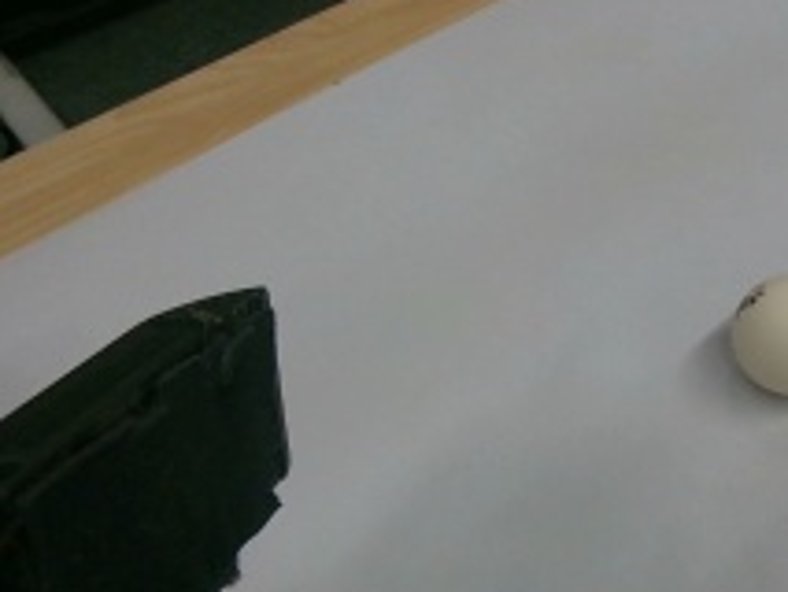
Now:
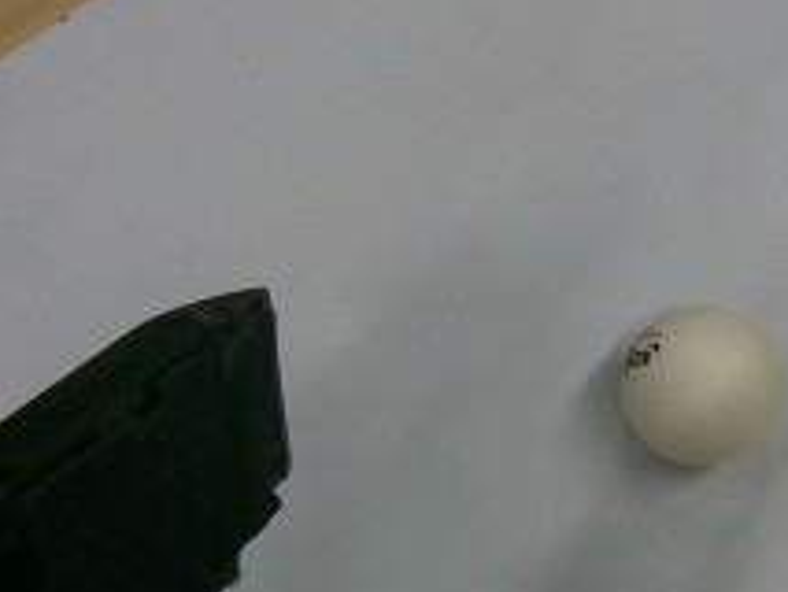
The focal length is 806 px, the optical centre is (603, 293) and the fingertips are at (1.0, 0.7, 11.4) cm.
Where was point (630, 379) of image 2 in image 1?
[739, 319]
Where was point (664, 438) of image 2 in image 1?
[759, 367]
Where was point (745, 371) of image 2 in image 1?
out of view
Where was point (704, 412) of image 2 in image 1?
out of view
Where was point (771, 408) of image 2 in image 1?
out of view
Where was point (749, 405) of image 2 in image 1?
out of view
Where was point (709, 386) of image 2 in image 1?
out of view
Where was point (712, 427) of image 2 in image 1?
out of view
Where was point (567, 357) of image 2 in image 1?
[688, 322]
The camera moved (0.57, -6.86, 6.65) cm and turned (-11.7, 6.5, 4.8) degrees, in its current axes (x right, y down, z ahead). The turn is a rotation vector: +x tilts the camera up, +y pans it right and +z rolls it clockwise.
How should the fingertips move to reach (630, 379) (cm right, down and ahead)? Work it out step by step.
Match in image 1: (739, 319)
Lens distortion: small
With the camera's turn undone = (739, 319) rotated by (11.7, -6.5, -4.8) degrees = (642, 146)
Parallax in y = 146 - 379 = -233 px
Pixels from centre = 146 - 293 = -147 px
Depth = (focal length * move down - pixels from centre * move ahead) / parallax = (806 * (-6.86) - (-147) * 6.65) / (-233) = (-5529.16 - (-977.55)) / (-233) = -4551.61 / (-233) = 19.5 cm
Right of the camera = (x - centre x) * depth / focal length = (630 - 603) * 19.5 / 806 = 0.7 cm
Down from the camera = (y - centre y) * depth / focal length = (379 - 293) * 19.5 / 806 = 2.1 cm
From the fingertips = (right, down, depth) - fingertips = (0.7, 2.1, 19.5) - (1.0, 0.7, 11.4) = (-0.3, 1.4, 8.1) cm
If I closed now, would that point be between the fingertips? no
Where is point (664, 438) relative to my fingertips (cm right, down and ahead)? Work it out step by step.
Match in image 1: (759, 367)
Lens distortion: small
With the camera's turn undone = (759, 367) rotated by (11.7, -6.5, -4.8) degrees = (665, 193)
Parallax in y = 193 - 438 = -245 px
Pixels from centre = 193 - 293 = -100 px
Depth = (focal length * move down - pixels from centre * move ahead) / parallax = (806 * (-6.86) - (-100) * 6.65) / (-245) = (-5529.16 - (-665)) / (-245) = -4864.16 / (-245) = 19.9 cm
Right of the camera = (x - centre x) * depth / focal length = (664 - 603) * 19.9 / 806 = 1.5 cm
Down from the camera = (y - centre y) * depth / focal length = (438 - 293) * 19.9 / 806 = 3.6 cm
From the fingertips = (right, down, depth) - fingertips = (1.5, 3.6, 19.9) - (1.0, 0.7, 11.4) = (0.5, 2.9, 8.5) cm
If I closed now, would that point be between the fingertips? no
